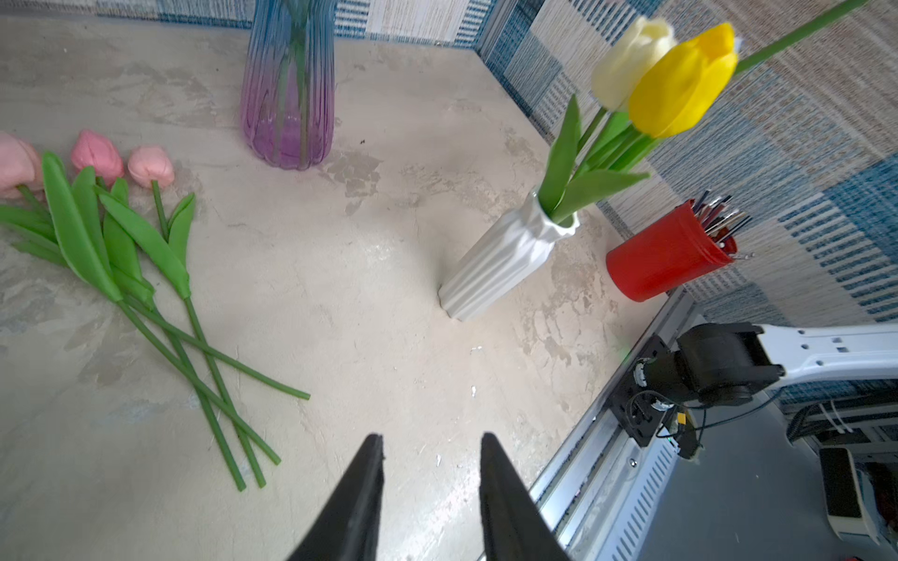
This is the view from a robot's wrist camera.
Quick one: tapping the yellow tulip at x=678, y=90 to move it nearer the white vase at x=512, y=250. left or right side, as seen in the image?
Answer: right
Seen from the camera, does reaching the white tulip at x=647, y=41 from its right put the hand between the white vase at x=512, y=250 and the white tulip at x=647, y=41?
Answer: no
In a horizontally flipped copy of this photo, is the white tulip at x=647, y=41 to the left or right of the stem at x=201, y=386?
Answer: left
Which direction should the yellow tulip at x=678, y=90 be nudged, right or left, to bring it sideways toward the stem at x=201, y=386 in the picture?
Answer: left
Relative to the white vase at x=512, y=250, does the white tulip at x=647, y=41 belong to the foreground or the background of the shot?
Answer: the foreground
Cropping away the lower part of the picture bit by bit, which of the white vase at x=512, y=250 or the stem at x=201, y=386 is the last to remain?
Answer: the white vase
